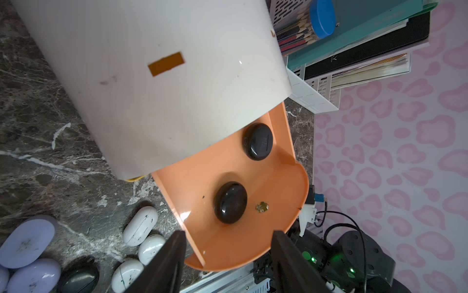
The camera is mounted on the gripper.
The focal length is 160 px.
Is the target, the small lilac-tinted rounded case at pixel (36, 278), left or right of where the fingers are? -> To bring the tool in line with the small lilac-tinted rounded case at pixel (36, 278), nudge it left.
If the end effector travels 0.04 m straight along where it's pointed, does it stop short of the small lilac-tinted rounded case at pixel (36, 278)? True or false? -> true
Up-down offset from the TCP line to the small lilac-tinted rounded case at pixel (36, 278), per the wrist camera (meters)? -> The gripper's vertical error to the small lilac-tinted rounded case at pixel (36, 278), expressed in its own frame, is 0.162 m down.
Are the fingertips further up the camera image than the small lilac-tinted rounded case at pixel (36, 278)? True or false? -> True.
